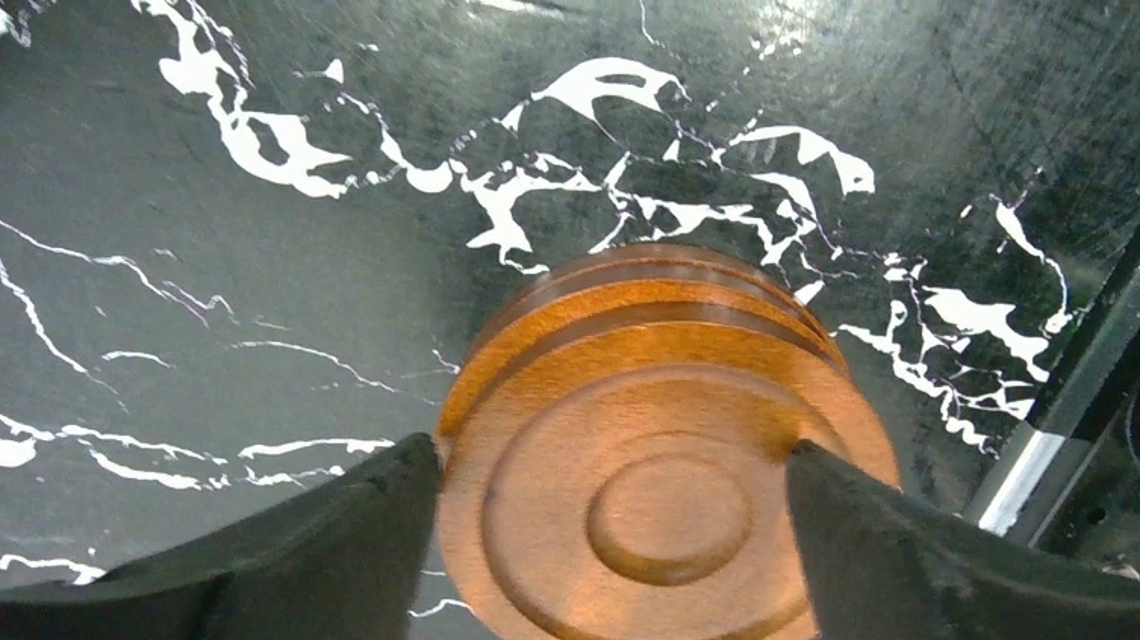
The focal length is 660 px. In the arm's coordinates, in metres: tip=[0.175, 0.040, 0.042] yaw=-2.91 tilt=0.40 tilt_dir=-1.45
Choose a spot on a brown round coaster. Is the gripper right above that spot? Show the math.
Brown round coaster: pixel (654, 377)
Going straight down, the gripper lands at: (612, 447)
Offset right in the image ≈ 0.009 m
Offset up in the image ≈ 0.020 m
Image right, in the arm's axes = (cos(yaw), sin(yaw)) = (cos(-2.91), sin(-2.91)) = (-0.973, -0.230)
Image up, in the arm's axes = (-sin(yaw), cos(yaw)) = (0.230, -0.973)
Move = offset right × image right + offset up × image up = 0.009 × (-0.973, -0.230) + 0.020 × (0.230, -0.973) = (-0.004, -0.022) m
Target = tip + move = (0.175, 0.040) + (-0.004, -0.022) = (0.171, 0.018) m
Distance to move = √((-0.004)² + (-0.022)²) = 0.022 m
Lined up (within 0.02 m)? 0.022 ≥ 0.02, so no
